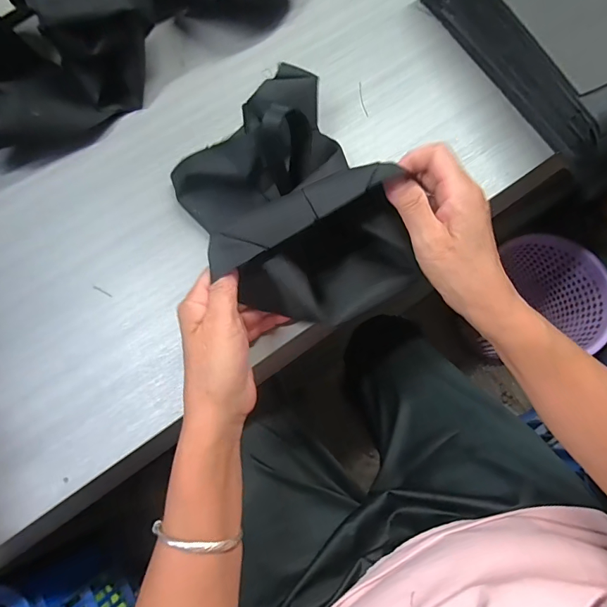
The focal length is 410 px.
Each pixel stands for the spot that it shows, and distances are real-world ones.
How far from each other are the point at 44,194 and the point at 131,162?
92 mm

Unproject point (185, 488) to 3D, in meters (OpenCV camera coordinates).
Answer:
(-0.082, 0.128, 0.281)

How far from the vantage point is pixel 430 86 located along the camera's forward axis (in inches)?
17.10

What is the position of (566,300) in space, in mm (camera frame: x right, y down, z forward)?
(599, -7, 925)

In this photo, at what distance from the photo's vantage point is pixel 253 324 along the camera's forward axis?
0.35 m

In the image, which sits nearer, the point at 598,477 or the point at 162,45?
the point at 598,477

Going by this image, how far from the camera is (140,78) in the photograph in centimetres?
42.0

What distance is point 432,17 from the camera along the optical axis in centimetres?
45.1

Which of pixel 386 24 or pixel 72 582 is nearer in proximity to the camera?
pixel 386 24

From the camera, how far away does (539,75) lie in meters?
0.37

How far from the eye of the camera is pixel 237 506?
0.31m

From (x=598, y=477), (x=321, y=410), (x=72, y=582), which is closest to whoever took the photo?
(x=598, y=477)

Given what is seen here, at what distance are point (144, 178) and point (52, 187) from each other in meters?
0.09

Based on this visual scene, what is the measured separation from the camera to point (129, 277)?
15.11 inches

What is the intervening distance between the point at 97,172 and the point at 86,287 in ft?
0.40

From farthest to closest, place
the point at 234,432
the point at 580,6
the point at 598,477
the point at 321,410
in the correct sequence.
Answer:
the point at 321,410 > the point at 580,6 > the point at 598,477 > the point at 234,432

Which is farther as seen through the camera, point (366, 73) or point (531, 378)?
point (366, 73)

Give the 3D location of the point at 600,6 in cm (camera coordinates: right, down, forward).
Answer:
(27.3, -27.3, 37.3)

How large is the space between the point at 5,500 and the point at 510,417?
508 millimetres

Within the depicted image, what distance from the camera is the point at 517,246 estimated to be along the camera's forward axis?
91.6cm

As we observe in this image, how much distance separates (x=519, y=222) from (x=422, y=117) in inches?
22.18

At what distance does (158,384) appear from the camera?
357 millimetres

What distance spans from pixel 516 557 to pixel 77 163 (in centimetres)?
53.1
